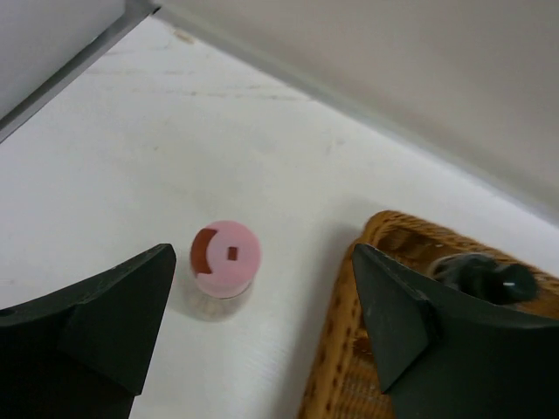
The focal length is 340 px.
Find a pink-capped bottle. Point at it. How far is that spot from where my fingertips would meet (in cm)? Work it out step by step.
Where the fingertips would meet: pixel (262, 252), depth ≈ 14.9 cm
Pink-capped bottle: pixel (225, 255), depth ≈ 22.4 cm
Forward = object depth - fingertip depth = 22.4 - 14.9 = 7.5 cm
Right of the fingertips ≈ -2.6 cm
Down from the fingertips ≈ 1.0 cm
Straight-line distance = √(forward² + right² + down²) = √(7.5² + (-2.6)² + 1.0²) = 8.0 cm
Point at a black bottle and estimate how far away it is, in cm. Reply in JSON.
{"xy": [501, 284], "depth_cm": 21.7}
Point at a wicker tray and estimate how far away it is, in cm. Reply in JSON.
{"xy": [355, 399], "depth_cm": 29.5}
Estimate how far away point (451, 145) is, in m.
0.466
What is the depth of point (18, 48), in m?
0.373
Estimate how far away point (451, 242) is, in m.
0.324
